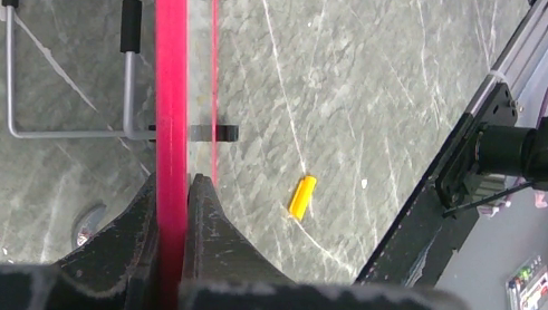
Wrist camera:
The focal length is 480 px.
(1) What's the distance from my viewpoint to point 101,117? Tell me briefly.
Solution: Looks like 33.0 cm.
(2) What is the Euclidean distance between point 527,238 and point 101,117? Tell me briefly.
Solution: Somewhere around 70.8 cm.
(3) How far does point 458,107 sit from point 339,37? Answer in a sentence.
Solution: My estimate is 23.7 cm.
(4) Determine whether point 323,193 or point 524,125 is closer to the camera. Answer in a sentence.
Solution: Pretty sure it's point 323,193.
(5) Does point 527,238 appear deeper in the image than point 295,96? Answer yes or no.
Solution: Yes
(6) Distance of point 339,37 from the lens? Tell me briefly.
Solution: Maybe 48.7 cm.
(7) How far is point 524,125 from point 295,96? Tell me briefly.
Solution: Close to 46.8 cm.
